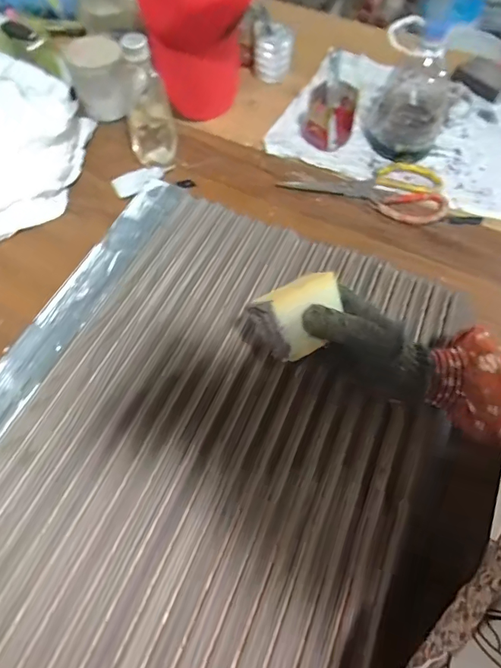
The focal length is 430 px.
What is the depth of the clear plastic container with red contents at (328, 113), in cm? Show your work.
Opposite edges: (325, 81), (325, 151)
True span ≈ 10.8 cm
Span in pixels = 151 − 81 = 70 px
Distance = focal length × true span ÷ span in pixels = 430 × 10.8 ÷ 70 = 66.3 cm
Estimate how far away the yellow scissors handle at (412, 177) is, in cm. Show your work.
Opposite edges: (374, 173), (442, 183)
True span ≈ 10.2 cm
Span in pixels = √((442 − 374)² + (183 − 173)²) = 69 px
Distance = focal length × true span ÷ span in pixels = 430 × 10.2 ÷ 69 = 63.6 cm
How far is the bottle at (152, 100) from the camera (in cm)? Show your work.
Opposite edges: (135, 32), (159, 167)
True span ≈ 18.6 cm
Span in pixels = √((159 − 135)² + (167 − 32)²) = 137 px
Distance = focal length × true span ÷ span in pixels = 430 × 18.6 ÷ 137 = 58.4 cm
